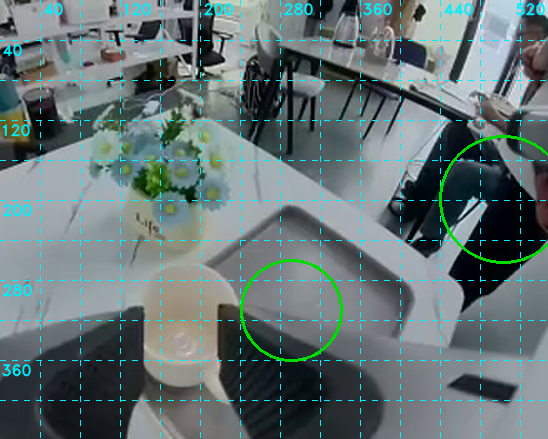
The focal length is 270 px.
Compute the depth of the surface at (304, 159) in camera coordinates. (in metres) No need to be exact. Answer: approximately 2.0 m
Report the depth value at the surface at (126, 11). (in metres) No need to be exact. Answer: approximately 1.6 m
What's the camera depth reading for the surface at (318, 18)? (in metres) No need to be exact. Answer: approximately 4.0 m
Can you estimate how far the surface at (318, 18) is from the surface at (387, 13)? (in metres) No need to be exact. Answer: approximately 1.1 m
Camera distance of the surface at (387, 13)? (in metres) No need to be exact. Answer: approximately 3.5 m
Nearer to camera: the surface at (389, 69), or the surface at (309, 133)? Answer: the surface at (389, 69)
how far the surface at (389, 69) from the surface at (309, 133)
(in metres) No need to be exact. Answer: approximately 1.0 m
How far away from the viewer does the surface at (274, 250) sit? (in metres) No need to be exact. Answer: approximately 0.4 m
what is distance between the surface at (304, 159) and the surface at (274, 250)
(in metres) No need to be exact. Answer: approximately 1.7 m
